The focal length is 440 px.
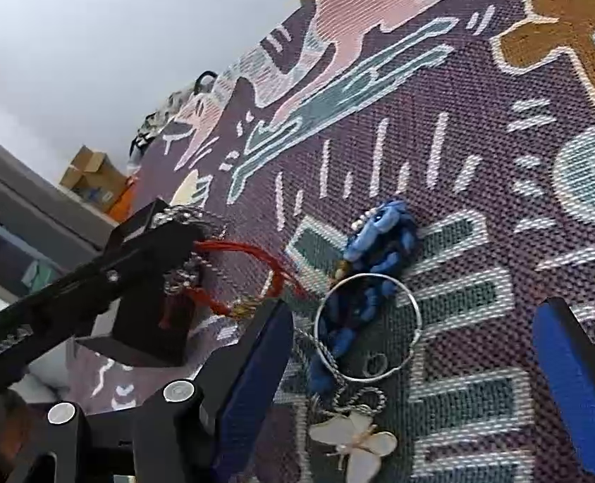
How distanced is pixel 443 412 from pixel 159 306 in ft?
0.723

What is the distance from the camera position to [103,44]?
183.5 cm

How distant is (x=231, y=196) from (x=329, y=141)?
11.3 centimetres

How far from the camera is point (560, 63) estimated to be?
18.2cm

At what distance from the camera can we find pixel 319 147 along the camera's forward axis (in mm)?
307

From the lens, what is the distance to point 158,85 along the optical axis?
200.8 cm

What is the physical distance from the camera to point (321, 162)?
0.296 meters

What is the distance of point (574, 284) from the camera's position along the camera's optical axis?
135 millimetres

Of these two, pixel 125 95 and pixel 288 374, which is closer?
pixel 288 374

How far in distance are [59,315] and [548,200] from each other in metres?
0.191

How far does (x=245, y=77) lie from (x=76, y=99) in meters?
2.124

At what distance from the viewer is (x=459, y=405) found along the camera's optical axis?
0.148 metres

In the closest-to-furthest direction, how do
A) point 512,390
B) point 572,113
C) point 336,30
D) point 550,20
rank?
point 512,390
point 572,113
point 550,20
point 336,30

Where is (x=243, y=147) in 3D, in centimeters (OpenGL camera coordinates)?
(-5.4, 8.9, -41.3)

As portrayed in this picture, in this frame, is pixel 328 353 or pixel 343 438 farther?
pixel 328 353

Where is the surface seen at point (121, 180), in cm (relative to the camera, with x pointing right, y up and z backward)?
(-112.2, 34.3, -256.0)

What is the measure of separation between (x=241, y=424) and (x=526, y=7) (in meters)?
0.278

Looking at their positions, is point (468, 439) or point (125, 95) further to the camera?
point (125, 95)

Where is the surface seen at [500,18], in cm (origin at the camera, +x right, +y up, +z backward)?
(12.6, 14.5, -23.2)

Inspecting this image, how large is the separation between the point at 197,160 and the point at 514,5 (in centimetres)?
37.4

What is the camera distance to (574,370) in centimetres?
7.5

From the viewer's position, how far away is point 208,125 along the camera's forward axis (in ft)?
1.714

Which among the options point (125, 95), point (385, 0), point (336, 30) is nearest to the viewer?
point (385, 0)
